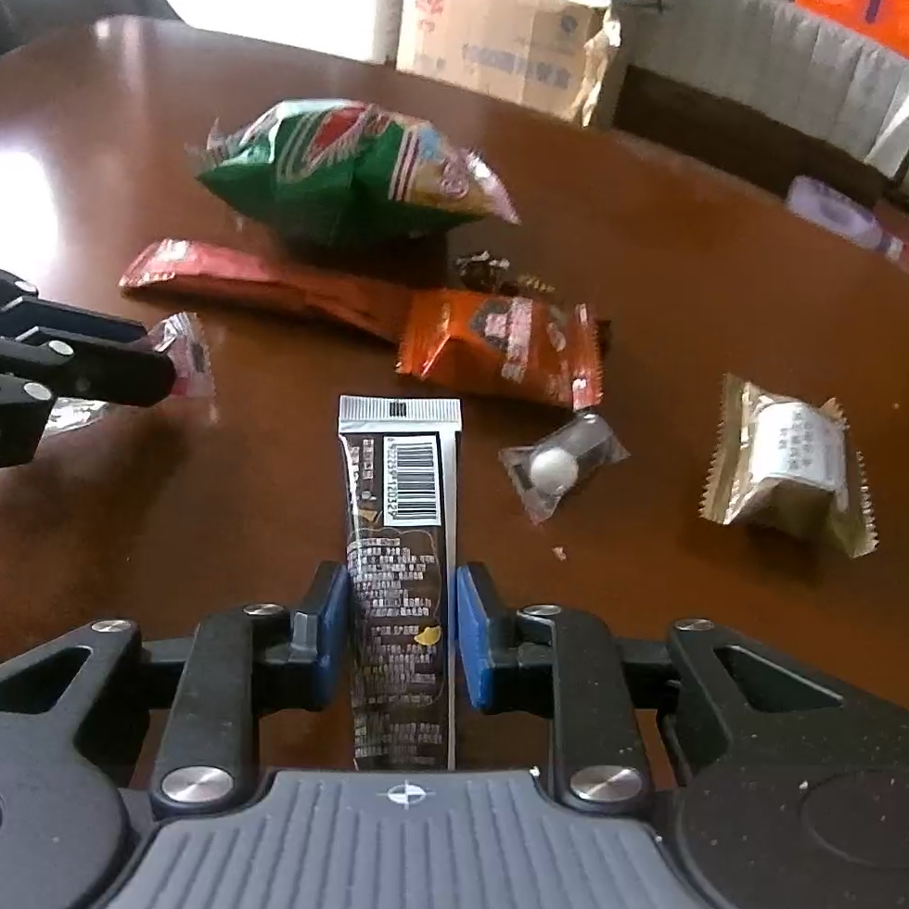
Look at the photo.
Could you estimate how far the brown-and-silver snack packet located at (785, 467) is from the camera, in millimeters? 212 mm
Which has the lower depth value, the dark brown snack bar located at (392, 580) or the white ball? The dark brown snack bar
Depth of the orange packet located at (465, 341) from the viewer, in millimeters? 250 mm
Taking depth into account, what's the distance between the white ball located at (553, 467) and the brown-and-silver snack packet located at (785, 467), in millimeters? 82 mm
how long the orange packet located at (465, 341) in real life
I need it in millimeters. 76 mm
